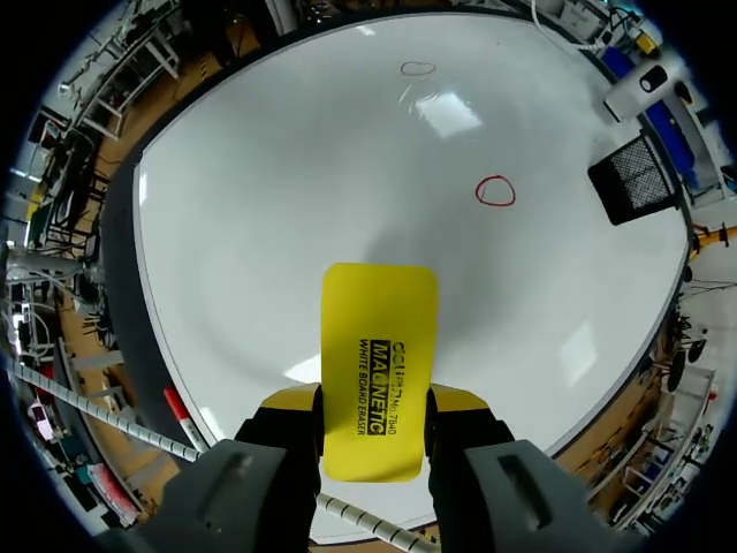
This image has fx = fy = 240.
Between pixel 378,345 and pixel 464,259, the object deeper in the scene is pixel 464,259.
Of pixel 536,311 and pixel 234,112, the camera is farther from pixel 234,112.
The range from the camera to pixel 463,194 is 6.8 inches.
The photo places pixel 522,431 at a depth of 6.2 inches.
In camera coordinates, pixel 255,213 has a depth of 7.1 inches.
